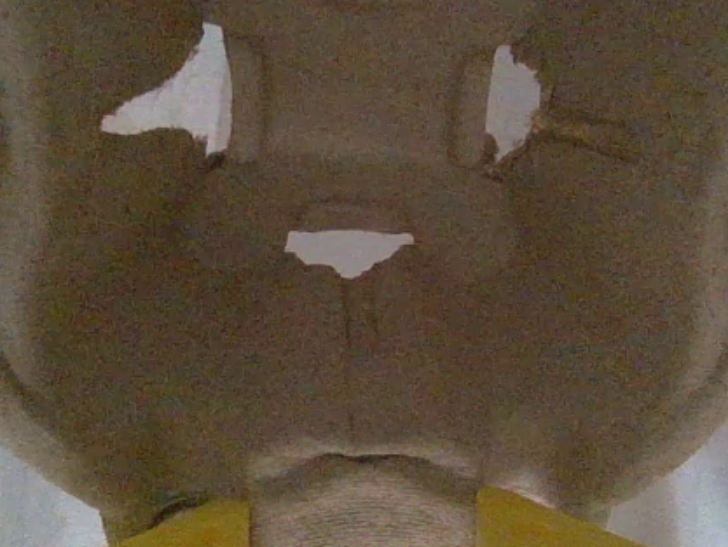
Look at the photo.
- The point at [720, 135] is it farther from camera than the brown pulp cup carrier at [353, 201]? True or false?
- False
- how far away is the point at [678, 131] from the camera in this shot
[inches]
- 3.4 in
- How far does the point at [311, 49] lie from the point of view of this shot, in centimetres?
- 10.6 cm
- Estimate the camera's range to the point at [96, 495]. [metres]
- 0.087 m
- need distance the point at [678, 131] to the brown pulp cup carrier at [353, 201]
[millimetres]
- 51 mm
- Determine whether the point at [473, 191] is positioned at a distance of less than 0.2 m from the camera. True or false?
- True
